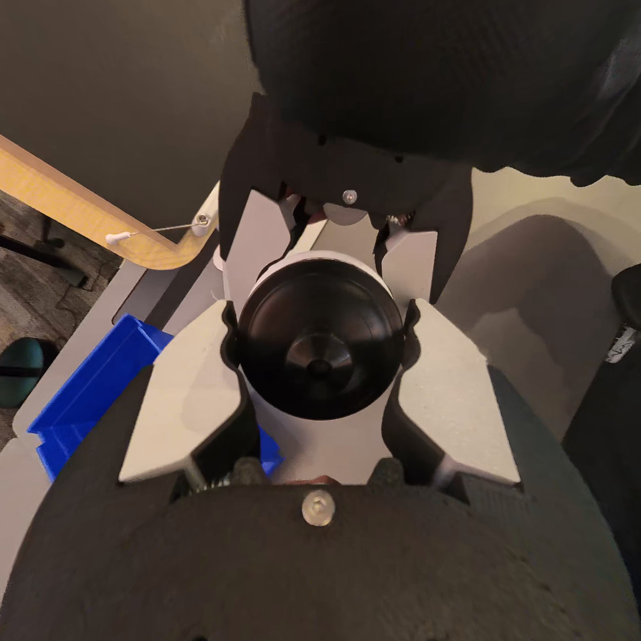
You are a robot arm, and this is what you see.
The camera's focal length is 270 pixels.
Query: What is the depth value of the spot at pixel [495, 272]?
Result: 14.6 in from the camera.
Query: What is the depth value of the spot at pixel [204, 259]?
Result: 19.8 in from the camera.
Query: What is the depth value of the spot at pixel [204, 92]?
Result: 11.2 in from the camera.
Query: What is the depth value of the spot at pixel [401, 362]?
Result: 4.3 in from the camera.
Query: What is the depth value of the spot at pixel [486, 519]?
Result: 2.0 in from the camera.
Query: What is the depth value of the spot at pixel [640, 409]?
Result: 10.4 in from the camera.
